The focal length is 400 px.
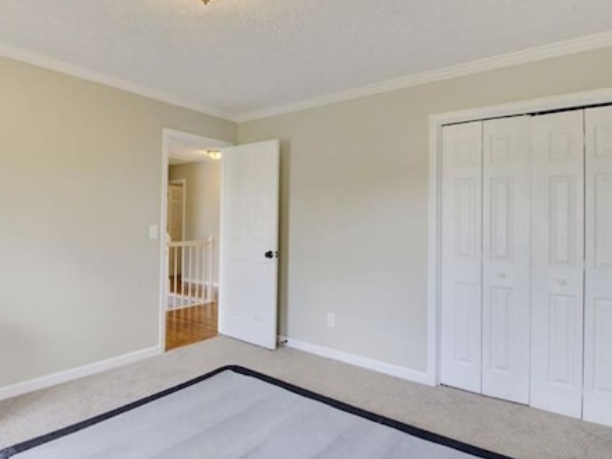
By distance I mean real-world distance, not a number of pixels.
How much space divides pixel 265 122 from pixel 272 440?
3.15 metres

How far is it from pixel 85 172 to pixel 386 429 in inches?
107

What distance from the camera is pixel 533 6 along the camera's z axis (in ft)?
7.17

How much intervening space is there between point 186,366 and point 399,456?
217 centimetres

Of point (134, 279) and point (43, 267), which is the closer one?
point (43, 267)

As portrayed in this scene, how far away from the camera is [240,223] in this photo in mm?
4129

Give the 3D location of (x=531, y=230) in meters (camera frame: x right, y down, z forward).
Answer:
(1.49, 0.01, 2.79)

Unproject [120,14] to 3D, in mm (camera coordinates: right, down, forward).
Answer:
(-1037, -1196, 2184)

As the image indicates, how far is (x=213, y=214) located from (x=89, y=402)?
194 inches

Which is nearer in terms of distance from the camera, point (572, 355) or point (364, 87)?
point (572, 355)

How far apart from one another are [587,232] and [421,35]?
62.6 inches

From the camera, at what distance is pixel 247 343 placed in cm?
399

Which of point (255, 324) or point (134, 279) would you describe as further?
point (255, 324)

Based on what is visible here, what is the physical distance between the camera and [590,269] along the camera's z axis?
262cm

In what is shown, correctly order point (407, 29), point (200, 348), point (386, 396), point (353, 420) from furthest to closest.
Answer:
point (200, 348), point (386, 396), point (407, 29), point (353, 420)

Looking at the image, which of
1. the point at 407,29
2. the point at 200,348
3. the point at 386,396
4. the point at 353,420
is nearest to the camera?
the point at 353,420

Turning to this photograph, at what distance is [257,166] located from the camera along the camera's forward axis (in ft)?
13.1

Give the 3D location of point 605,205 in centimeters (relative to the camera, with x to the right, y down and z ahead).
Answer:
(180, -14, 257)

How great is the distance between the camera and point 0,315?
8.43 feet

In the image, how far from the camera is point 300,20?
7.50 ft

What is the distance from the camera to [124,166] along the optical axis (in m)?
3.26

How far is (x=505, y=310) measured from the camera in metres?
2.89

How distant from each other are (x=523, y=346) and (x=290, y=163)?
243cm
